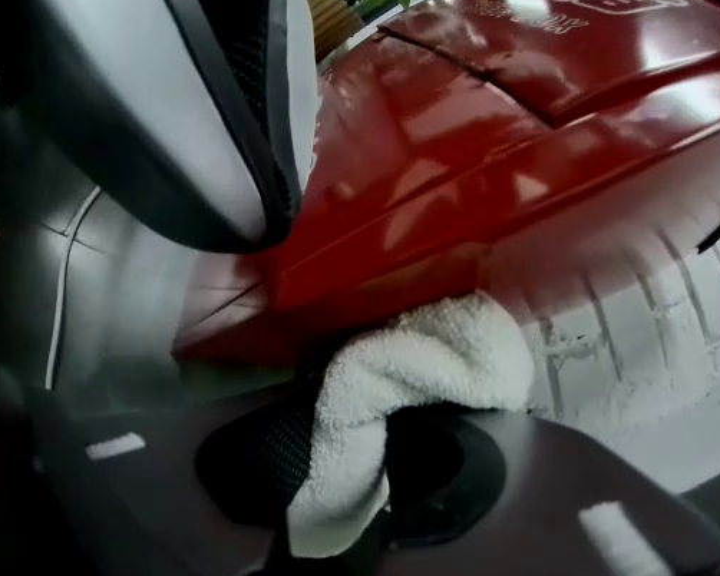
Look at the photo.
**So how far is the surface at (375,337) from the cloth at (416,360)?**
2cm

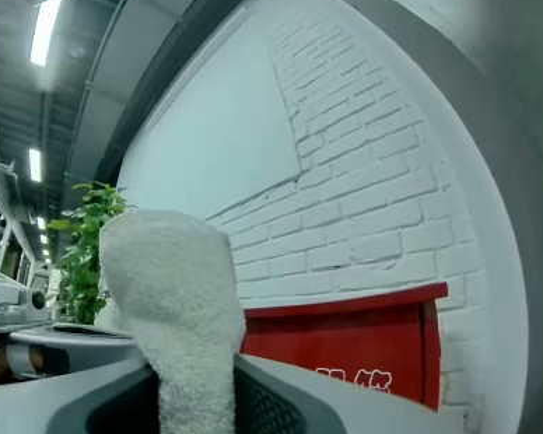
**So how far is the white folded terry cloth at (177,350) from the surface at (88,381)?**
4cm

